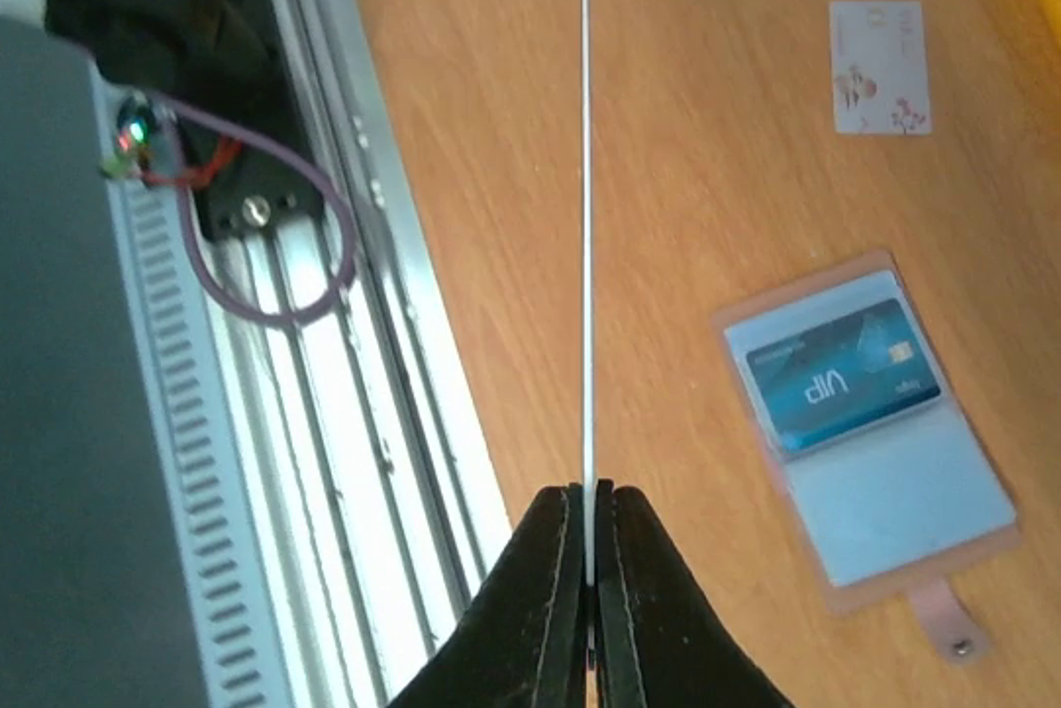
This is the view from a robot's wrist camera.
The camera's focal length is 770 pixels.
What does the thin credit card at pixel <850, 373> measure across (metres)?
0.054m
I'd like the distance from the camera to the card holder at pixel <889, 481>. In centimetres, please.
37.8cm
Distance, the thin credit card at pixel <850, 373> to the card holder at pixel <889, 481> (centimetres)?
5.5cm
